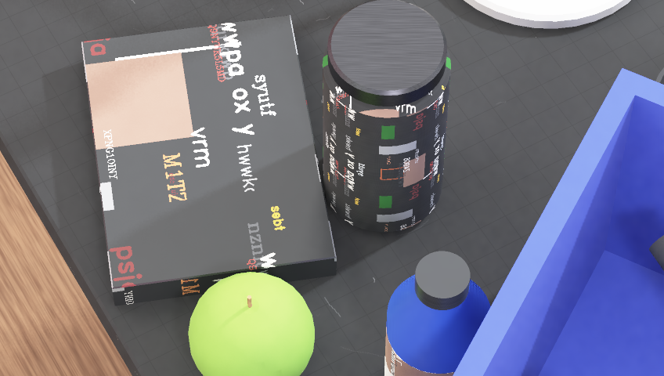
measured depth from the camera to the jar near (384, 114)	1.28 metres
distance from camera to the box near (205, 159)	1.40 metres
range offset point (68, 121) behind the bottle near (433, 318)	0.22 metres
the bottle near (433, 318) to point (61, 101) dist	0.35 metres
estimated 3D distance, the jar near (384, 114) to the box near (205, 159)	0.16 metres
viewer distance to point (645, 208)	1.33 metres
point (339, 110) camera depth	1.30 metres
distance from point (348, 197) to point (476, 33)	0.18 metres
